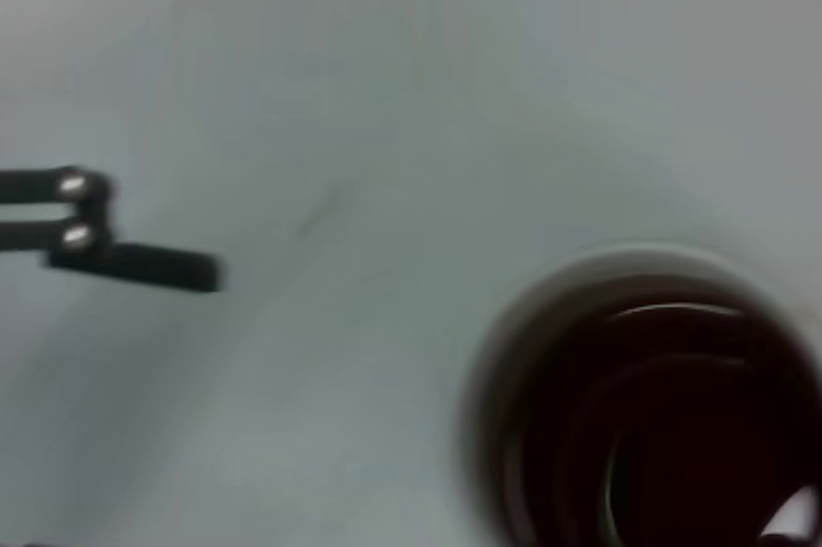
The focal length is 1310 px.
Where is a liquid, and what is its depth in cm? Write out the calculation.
Pixel: (669, 379)
Edges: (519, 381), (821, 532)
Apparent span = sqrt((821 - 519)**2 + (532 - 381)**2) = 338 px
Real span ~ 8.1 cm
Depth = focal length * real span / apparent span = 1310 * 8.1 / 338 = 31.4 cm
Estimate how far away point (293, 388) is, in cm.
36.0
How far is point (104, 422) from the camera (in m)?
0.37
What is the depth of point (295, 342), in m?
0.36
